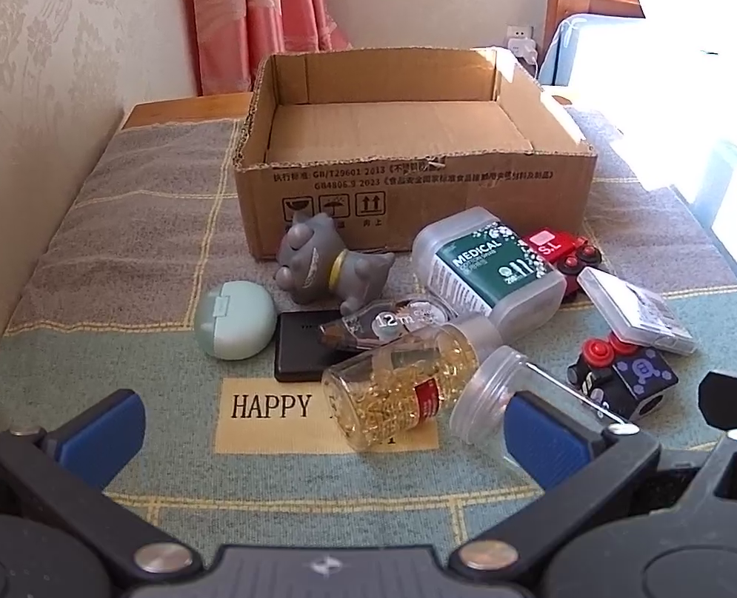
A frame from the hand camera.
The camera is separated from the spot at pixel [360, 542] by 24.9 cm.
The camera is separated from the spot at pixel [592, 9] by 129.0 cm.
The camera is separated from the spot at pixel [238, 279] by 38.1 cm.
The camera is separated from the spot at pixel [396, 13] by 146.4 cm.
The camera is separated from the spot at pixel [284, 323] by 34.2 cm.
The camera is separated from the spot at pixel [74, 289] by 36.8 cm.
